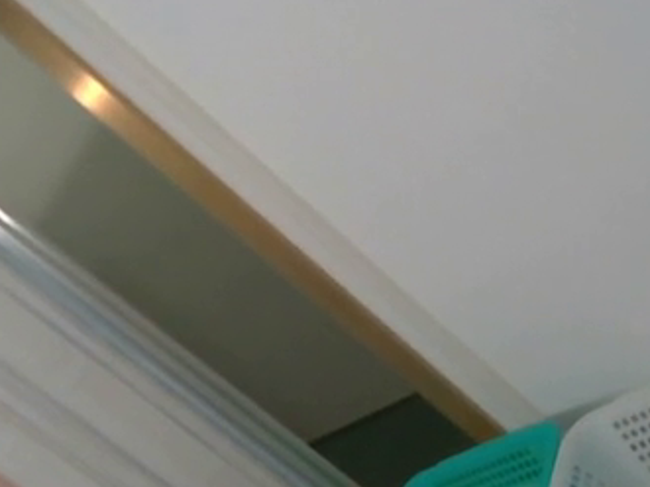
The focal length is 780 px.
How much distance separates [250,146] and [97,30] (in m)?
0.192

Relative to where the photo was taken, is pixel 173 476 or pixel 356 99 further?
pixel 173 476

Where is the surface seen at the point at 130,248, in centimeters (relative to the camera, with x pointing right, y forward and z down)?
(-82.7, 343.3, 2.5)

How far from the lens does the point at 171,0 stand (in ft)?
2.558

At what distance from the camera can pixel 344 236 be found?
89.0cm

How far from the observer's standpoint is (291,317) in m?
3.312

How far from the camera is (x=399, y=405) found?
3.513 meters

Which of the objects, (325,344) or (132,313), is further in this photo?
(325,344)

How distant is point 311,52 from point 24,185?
2987mm

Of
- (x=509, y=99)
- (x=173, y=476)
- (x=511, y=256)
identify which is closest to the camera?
(x=509, y=99)

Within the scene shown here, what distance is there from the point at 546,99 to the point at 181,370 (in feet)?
1.974

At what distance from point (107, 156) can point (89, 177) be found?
0.584 ft

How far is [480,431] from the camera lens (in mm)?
994

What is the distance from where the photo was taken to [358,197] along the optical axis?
83.6 cm

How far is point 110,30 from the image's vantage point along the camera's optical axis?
2.744ft

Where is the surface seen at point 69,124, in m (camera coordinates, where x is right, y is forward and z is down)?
(-0.973, 3.114, -0.454)

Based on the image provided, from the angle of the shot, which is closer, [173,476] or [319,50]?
[319,50]

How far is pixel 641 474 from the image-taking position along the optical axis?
71.3 centimetres

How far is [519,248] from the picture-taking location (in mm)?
784

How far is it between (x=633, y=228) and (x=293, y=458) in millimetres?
575

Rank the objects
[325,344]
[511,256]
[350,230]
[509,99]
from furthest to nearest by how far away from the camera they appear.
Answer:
[325,344] > [350,230] > [511,256] > [509,99]

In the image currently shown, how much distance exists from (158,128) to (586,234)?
0.470 m

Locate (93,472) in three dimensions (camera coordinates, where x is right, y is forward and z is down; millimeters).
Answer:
(-273, 935, 272)
